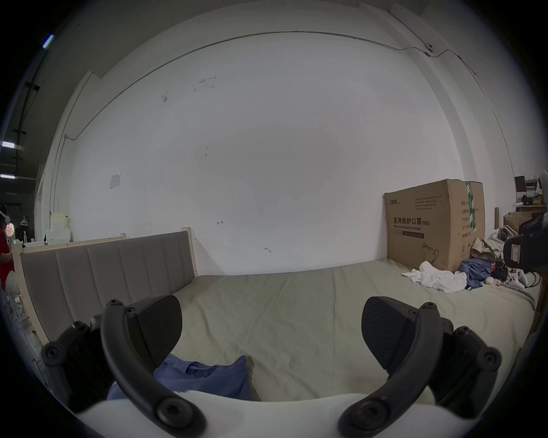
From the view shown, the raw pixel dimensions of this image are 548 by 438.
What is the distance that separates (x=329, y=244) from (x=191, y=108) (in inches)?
66.33

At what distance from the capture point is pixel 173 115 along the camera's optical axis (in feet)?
3.83

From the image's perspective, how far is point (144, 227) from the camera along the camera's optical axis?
3.931 feet

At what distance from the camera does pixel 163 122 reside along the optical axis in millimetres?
1172

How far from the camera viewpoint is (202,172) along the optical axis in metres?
1.16

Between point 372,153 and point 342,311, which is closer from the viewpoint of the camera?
point 342,311

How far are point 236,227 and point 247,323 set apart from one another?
0.73 meters

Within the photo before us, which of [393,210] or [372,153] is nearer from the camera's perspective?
[393,210]

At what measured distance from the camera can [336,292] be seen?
0.69 meters

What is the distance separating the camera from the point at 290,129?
3.621 ft

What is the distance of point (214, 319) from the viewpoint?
0.54 m

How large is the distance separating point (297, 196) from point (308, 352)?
933mm

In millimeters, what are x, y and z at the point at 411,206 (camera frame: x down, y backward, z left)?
(-80, -752, -837)

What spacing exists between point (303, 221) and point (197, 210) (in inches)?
31.44

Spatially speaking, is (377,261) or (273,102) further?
(273,102)

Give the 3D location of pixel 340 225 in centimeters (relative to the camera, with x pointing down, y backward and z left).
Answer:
(4.0, -109.2, -47.1)

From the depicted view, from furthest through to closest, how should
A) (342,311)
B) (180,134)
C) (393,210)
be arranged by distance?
1. (180,134)
2. (393,210)
3. (342,311)

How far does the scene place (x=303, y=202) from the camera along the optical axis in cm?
110.8

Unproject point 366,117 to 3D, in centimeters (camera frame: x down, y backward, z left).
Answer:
(-86.5, -104.5, -78.3)

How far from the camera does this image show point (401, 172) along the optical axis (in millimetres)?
1037

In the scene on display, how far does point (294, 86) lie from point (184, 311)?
5.771 ft

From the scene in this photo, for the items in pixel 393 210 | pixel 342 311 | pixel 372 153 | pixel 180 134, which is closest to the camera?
pixel 342 311

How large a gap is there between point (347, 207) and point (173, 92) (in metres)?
2.05
